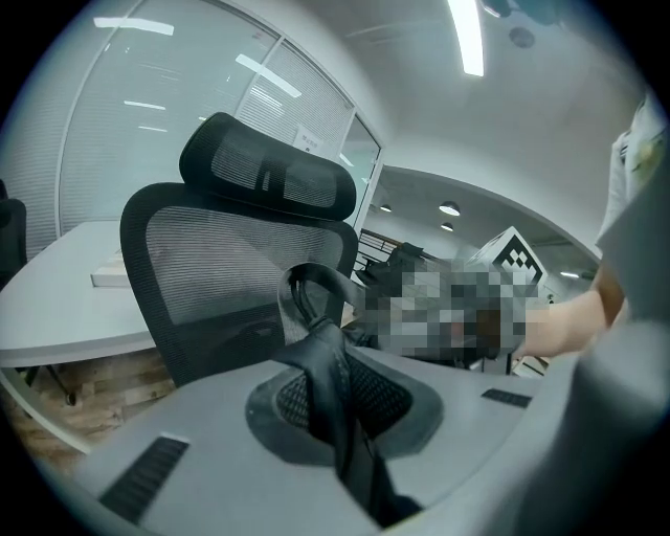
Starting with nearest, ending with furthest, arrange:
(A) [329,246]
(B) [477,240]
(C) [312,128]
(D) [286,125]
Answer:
(A) [329,246] → (D) [286,125] → (C) [312,128] → (B) [477,240]

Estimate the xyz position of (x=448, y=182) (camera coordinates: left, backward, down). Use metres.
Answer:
(-1.631, -1.817, -1.247)

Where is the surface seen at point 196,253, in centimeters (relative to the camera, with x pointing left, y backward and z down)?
(24.2, -22.3, -2.7)

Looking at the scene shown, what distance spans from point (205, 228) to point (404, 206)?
5306 mm

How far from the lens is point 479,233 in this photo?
3548 mm

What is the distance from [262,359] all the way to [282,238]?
0.983ft

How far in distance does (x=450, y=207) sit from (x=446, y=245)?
1.79 meters

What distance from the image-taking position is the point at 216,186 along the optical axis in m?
0.20

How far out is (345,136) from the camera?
1454 mm

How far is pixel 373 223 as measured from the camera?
5329mm

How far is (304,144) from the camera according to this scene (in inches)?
46.97

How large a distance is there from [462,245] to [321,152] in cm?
474.0

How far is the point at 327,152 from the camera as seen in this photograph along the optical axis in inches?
55.02

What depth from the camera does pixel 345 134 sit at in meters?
1.44

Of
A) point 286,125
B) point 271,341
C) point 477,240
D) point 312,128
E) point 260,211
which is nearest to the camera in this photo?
point 260,211

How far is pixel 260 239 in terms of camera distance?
1.012 ft

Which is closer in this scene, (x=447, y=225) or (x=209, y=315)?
(x=209, y=315)

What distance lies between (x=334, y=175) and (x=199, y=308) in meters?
0.41

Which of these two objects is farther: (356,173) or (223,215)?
(356,173)

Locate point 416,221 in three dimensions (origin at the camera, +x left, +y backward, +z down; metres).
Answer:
(-2.603, -4.641, -1.538)

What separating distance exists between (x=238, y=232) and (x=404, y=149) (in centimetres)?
278.1

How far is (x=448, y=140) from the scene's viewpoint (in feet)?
5.26
